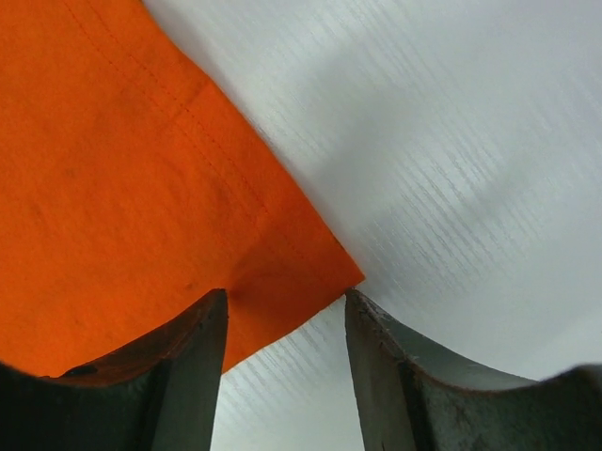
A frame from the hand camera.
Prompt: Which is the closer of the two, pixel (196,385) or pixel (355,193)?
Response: Pixel (196,385).

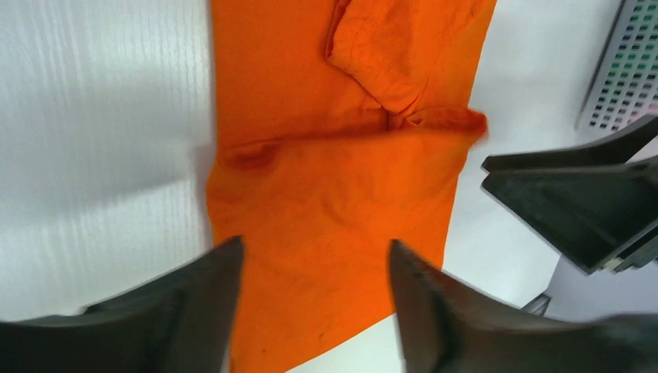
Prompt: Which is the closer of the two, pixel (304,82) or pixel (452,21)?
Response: Pixel (304,82).

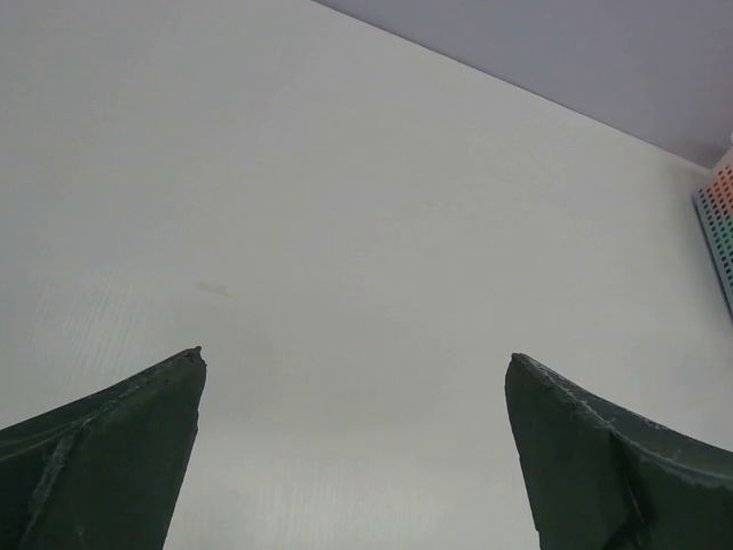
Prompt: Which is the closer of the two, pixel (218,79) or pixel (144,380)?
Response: Pixel (144,380).

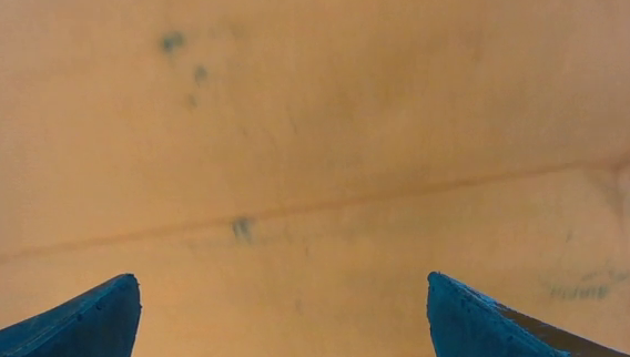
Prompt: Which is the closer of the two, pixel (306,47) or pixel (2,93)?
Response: Pixel (306,47).

